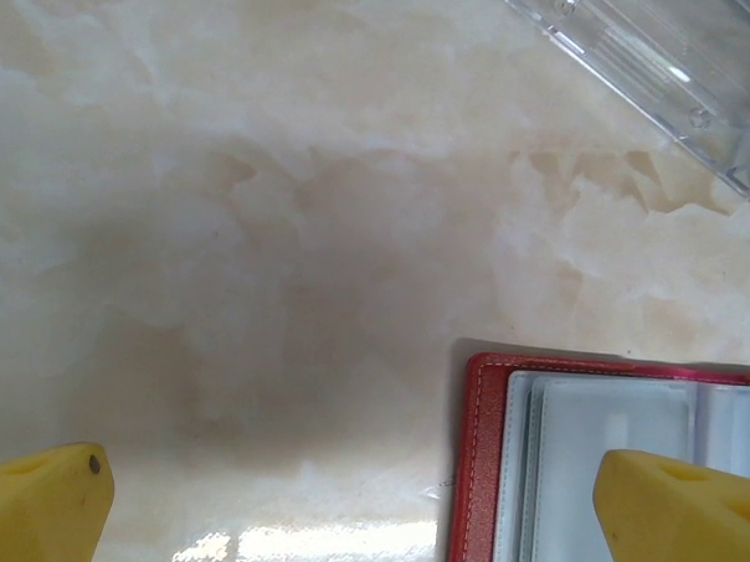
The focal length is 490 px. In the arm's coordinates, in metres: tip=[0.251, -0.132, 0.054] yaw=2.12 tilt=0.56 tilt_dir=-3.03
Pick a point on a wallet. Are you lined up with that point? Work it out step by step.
Wallet: at (544, 418)
Going straight down, the gripper lands at: (312, 423)
Gap right in the image ≈ 0.067 m
Gap up in the image ≈ 0.001 m
Image right, in the arm's axes = (cos(yaw), sin(yaw)) = (cos(2.12), sin(2.12)) = (-0.522, 0.853)
Image up, in the arm's axes = (-sin(yaw), cos(yaw)) = (-0.853, -0.522)
Move = gap right × image right + gap up × image up = 0.067 × (-0.522, 0.853) + 0.001 × (-0.853, -0.522) = (-0.036, 0.057) m
Goal = tip + move = (0.251, -0.132) + (-0.036, 0.057) = (0.215, -0.075) m
Length of the move = √((-0.036)² + 0.057²) = 0.067 m
Lined up (within 0.02 m)? 0.067 ≥ 0.02, so no
